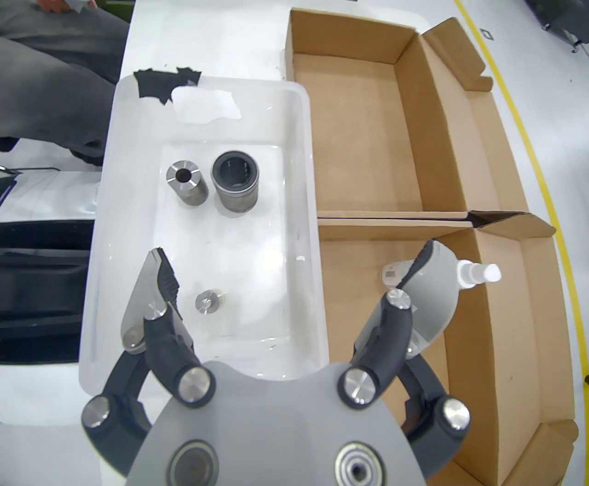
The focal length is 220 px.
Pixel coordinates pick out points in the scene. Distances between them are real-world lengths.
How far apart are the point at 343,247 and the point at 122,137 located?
0.926 ft

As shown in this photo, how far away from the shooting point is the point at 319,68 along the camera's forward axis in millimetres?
365

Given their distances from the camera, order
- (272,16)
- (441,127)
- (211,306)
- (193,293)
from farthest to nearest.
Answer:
1. (272,16)
2. (441,127)
3. (193,293)
4. (211,306)

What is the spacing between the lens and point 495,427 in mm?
223

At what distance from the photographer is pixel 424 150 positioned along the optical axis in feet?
1.085

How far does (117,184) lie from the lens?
20.4 centimetres

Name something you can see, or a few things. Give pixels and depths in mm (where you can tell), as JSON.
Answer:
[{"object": "collet", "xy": [185, 183], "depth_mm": 247}, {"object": "table", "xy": [207, 41], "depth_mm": 352}, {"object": "bearing", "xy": [235, 182]}, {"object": "disc", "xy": [208, 302], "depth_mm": 229}, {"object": "bin", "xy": [308, 152], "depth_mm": 223}, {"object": "boxes", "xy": [368, 138], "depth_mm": 349}]

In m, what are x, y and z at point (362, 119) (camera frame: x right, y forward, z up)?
(0.122, 0.355, 0.188)

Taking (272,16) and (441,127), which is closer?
(441,127)

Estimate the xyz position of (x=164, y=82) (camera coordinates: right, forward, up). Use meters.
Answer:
(-0.128, 0.221, 0.158)

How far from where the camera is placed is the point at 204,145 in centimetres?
31.2

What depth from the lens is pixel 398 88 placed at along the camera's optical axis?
1.246 ft

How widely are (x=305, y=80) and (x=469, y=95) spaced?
37.2cm

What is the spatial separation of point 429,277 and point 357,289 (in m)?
0.221

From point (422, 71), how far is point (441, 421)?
0.446 m

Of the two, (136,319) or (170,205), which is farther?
(170,205)

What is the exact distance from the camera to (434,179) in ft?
1.035

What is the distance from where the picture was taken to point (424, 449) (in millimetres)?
57
